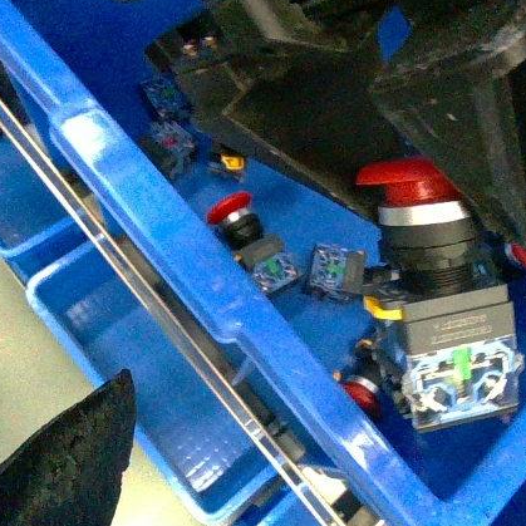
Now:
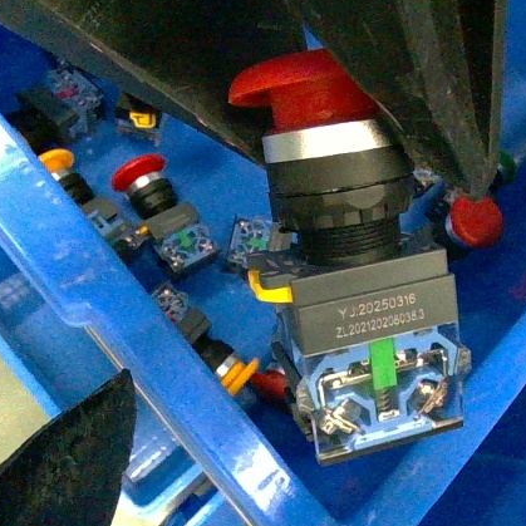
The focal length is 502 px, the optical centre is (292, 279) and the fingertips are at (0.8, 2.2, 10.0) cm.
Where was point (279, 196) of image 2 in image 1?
[392, 247]
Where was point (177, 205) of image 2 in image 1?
[264, 236]
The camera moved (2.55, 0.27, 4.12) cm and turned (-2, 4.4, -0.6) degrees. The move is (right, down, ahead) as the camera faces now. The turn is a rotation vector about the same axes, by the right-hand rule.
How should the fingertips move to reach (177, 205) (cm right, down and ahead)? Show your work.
Match in image 1: (264, 236)
Lens distortion: small
Corrected for the turn = (264, 236) rotated by (2, -4.4, 0.6) degrees = (225, 217)
Shift in x = 225 - 177 = 48 px
Pixels from centre = 225 - 292 = -67 px
Depth = (focal length * move right - pixels from centre * move ahead) / shift = (502 * 2.55 - (-67) * 4.12) / 48 = (1280.1 - (-276.04)) / 48 = 1556.14 / 48 = 32.4 cm
Right of the camera = (x - centre x) * depth / focal length = (177 - 292) * 32.4 / 502 = -7.4 cm
Down from the camera = (y - centre y) * depth / focal length = (205 - 279) * 32.4 / 502 = -4.8 cm
From the fingertips = (right, down, depth) - fingertips = (-7.4, -4.8, 32.4) - (0.8, 2.2, 10.0) = (-8.2, -7.0, 22.4) cm
Between the fingers? no
